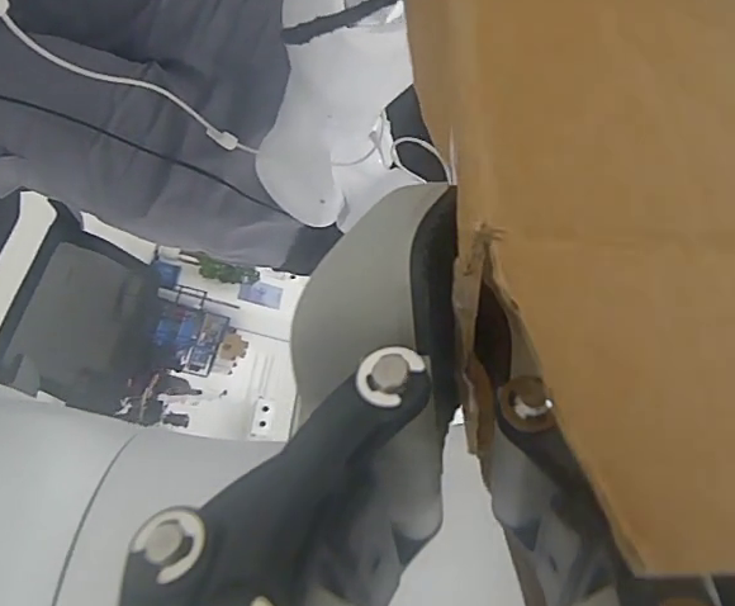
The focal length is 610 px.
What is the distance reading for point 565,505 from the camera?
0.257ft

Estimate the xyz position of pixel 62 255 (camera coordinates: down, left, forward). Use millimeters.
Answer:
(-131, 819, 1768)

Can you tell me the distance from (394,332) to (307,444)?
27mm

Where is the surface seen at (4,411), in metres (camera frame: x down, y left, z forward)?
(0.065, 0.220, 0.409)

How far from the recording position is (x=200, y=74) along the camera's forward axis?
30.36 inches

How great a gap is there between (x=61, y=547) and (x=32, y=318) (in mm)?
1550

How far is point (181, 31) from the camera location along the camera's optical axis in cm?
76.8

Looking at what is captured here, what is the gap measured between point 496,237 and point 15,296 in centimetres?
185.1

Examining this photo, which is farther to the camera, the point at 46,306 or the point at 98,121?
the point at 46,306

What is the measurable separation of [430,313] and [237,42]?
0.759 m

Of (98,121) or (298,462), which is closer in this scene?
(298,462)

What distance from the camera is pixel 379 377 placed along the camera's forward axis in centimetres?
9.3

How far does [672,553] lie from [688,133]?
6.7 centimetres

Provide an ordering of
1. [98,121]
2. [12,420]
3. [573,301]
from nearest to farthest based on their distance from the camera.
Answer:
[573,301], [12,420], [98,121]

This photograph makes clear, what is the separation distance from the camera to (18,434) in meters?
0.395

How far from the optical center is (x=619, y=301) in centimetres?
8.1

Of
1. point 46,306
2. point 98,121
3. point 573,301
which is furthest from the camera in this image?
point 46,306

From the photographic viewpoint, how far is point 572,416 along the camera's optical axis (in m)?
0.074

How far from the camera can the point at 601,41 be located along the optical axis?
0.102 meters

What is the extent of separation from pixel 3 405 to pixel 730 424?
44.1 cm

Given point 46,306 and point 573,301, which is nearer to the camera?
point 573,301

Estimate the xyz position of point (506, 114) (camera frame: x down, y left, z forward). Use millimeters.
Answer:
(-31, -23, 96)

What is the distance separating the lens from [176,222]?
2.623ft
